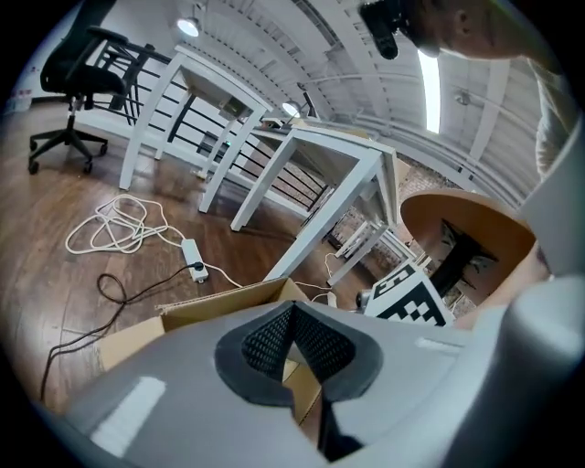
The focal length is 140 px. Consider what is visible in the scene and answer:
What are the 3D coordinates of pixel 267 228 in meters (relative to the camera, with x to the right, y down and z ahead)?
(-0.220, -0.050, 1.257)

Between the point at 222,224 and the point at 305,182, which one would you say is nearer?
the point at 222,224

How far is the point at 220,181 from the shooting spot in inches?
29.29

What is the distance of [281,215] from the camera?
1.943 m

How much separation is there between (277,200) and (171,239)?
2083mm

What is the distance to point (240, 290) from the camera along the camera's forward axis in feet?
1.026

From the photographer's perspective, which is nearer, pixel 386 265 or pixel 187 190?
pixel 187 190

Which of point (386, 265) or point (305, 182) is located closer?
point (386, 265)

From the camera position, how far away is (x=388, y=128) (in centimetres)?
196.6

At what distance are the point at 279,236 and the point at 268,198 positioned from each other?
114.9 centimetres

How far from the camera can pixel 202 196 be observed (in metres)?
0.941

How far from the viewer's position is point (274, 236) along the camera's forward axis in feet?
3.993

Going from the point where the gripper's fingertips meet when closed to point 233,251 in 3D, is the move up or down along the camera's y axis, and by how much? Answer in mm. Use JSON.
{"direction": "down", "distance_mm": 47}

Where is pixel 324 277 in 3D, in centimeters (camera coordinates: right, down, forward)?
(30.5, 39.8, 119.2)

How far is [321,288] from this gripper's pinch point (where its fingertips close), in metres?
0.982

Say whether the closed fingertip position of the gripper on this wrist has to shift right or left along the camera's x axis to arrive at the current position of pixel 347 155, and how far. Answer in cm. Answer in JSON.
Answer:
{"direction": "right", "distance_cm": 19.3}

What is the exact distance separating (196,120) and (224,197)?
5354mm

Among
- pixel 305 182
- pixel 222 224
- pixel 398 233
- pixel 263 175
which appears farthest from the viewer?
pixel 305 182

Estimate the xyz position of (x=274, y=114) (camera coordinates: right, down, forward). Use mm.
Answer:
(-692, -5015, 4715)

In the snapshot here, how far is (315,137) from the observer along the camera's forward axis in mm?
536

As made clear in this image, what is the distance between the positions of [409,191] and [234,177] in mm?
2918

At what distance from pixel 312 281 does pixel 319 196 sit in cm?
236.8

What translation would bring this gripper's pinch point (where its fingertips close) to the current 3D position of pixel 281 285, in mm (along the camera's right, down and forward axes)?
(-42, 142, 386)

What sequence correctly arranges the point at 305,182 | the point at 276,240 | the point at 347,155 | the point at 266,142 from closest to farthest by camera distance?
the point at 347,155 < the point at 276,240 < the point at 266,142 < the point at 305,182

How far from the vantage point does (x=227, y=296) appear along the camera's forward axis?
0.281m

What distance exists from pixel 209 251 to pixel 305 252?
0.461 m

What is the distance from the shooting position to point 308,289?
35.15 inches
